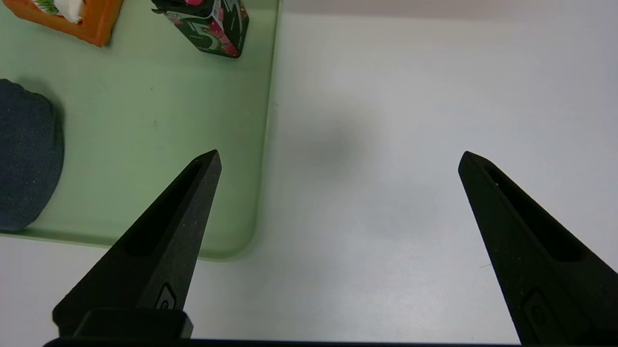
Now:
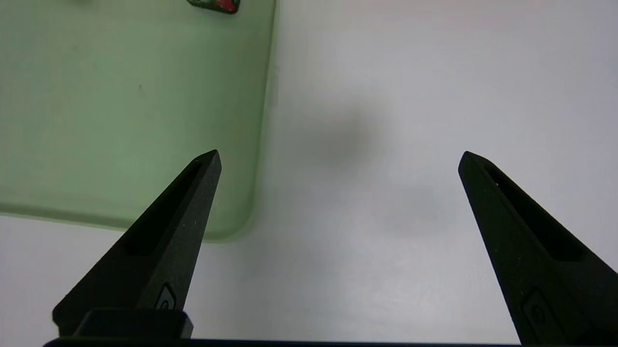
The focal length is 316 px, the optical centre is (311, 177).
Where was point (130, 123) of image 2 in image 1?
[145, 155]
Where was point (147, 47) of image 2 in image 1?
[161, 87]
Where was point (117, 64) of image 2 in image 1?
[134, 103]
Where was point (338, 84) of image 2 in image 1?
[330, 116]
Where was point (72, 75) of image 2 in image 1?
[95, 113]
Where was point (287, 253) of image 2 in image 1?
[287, 269]
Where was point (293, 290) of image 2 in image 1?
[293, 304]
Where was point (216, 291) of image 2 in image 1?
[223, 306]
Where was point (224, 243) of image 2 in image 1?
[230, 261]
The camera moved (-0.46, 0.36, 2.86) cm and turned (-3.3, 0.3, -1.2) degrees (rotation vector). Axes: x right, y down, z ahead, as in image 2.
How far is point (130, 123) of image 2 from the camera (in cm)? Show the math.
In image 1: (145, 155)
Lens distortion: small
With the camera's turn undone = (145, 155) rotated by (3.3, -0.3, 1.2) degrees = (143, 133)
Shift in x = 143 - 130 = 13 px
Pixels from centre = 143 - 311 = -168 px
Depth = (focal length * move right - pixels from centre * move ahead) / shift = (316 * (-0.46) - (-168) * 2.86) / 13 = (-145.36 - (-480.48)) / 13 = 335.12 / 13 = 25.8 cm
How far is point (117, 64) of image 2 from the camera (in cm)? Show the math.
In image 1: (134, 103)
Lens distortion: small
With the camera's turn undone = (134, 103) rotated by (3.3, -0.3, 1.2) degrees = (131, 79)
Shift in y = 79 - 64 = 15 px
Pixels from centre = 79 - 177 = -98 px
Depth = (focal length * move down - pixels from centre * move ahead) / shift = (316 * 0.36 - (-98) * 2.86) / 15 = (113.76 - (-280.28)) / 15 = 394.04 / 15 = 26.3 cm
